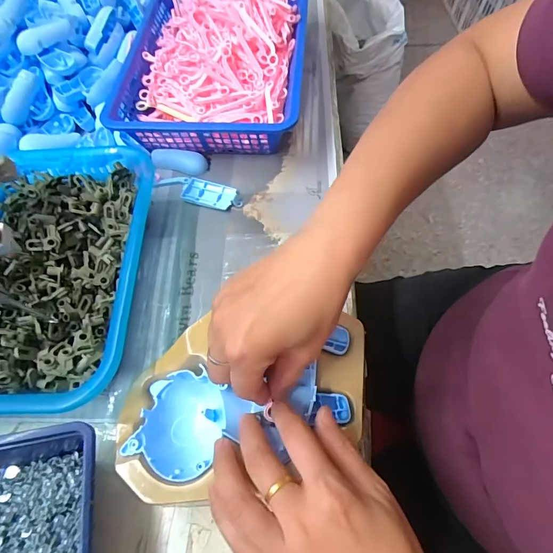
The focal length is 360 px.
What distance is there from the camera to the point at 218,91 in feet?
1.408

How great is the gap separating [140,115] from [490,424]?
1.560 ft

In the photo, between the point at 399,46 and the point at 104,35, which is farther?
the point at 399,46

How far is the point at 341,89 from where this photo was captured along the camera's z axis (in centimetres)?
115.5

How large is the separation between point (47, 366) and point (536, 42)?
0.412m

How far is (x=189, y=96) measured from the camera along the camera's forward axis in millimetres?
434

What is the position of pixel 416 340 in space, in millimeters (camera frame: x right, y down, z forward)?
(174, 79, 453)

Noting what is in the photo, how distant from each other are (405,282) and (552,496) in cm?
33.3

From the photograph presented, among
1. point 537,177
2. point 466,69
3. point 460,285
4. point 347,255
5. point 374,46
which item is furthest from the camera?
point 537,177

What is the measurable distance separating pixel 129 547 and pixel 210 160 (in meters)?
0.382

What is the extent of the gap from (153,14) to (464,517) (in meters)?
0.688

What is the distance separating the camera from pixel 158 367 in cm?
29.7

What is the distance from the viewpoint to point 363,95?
118.7cm

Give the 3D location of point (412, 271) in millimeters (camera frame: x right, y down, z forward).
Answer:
(423, -16, 1132)

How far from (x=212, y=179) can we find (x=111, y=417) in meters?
0.267

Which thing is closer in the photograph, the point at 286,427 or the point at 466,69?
the point at 286,427

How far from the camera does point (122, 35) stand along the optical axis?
494 mm

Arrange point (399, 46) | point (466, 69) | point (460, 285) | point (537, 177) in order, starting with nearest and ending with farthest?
point (466, 69), point (460, 285), point (399, 46), point (537, 177)

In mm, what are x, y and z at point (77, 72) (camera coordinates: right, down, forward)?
(-253, -260, 461)

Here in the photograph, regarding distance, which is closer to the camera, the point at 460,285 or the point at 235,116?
the point at 235,116

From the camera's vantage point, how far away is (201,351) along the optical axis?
27.6 cm

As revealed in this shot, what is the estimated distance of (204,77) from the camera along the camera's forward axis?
42.8 centimetres

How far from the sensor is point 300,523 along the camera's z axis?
0.196 m
